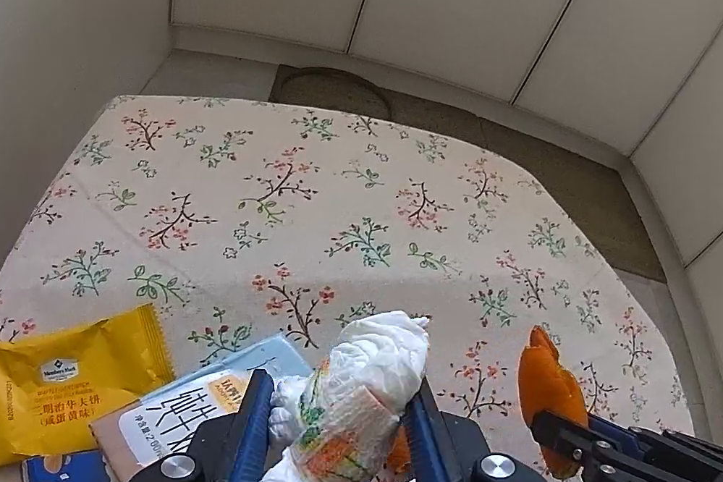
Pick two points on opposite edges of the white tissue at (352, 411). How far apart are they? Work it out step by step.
Real size ≈ 3.3 cm
Edge pixels: (273, 396), (398, 421)
Size in pixels = √((398 - 273)² + (421 - 396)²) = 127 px
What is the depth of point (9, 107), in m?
0.373
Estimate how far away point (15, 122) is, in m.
0.396
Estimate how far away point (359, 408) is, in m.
0.106
